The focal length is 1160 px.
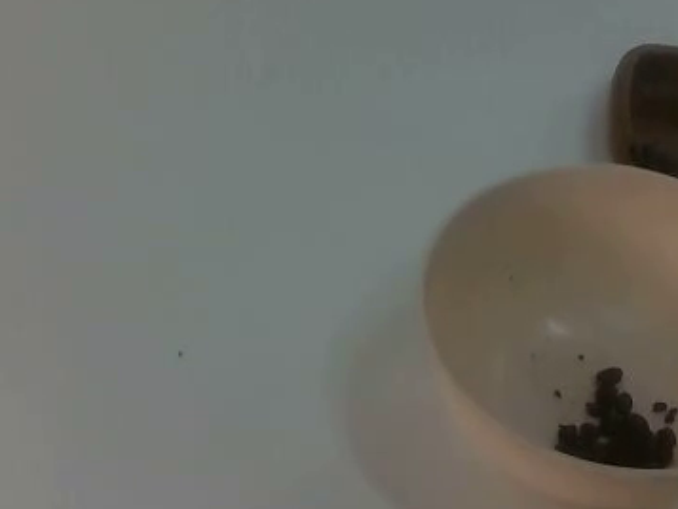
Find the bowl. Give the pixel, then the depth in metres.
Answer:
[623, 331], 0.491 metres

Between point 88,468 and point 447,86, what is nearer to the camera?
point 88,468

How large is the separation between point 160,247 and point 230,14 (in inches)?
6.93

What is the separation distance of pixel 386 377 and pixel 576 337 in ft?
0.27

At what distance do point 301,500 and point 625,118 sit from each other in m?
0.25

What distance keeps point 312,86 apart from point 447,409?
211mm

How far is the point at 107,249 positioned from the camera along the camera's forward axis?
0.53 m

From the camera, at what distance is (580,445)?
45.2 centimetres

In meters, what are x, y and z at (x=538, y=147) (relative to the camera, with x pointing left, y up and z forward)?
(-0.099, 0.053, 0.575)

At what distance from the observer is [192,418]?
464 millimetres

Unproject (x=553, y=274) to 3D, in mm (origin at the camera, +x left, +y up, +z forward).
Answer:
(-90, -8, 485)

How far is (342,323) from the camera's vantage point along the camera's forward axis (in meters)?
0.50

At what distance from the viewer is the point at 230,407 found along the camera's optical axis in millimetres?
468

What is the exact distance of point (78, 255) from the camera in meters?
0.52

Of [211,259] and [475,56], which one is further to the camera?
[475,56]

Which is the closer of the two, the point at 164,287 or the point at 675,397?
the point at 675,397

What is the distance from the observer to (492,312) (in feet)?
1.58

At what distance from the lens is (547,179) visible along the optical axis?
0.46 m
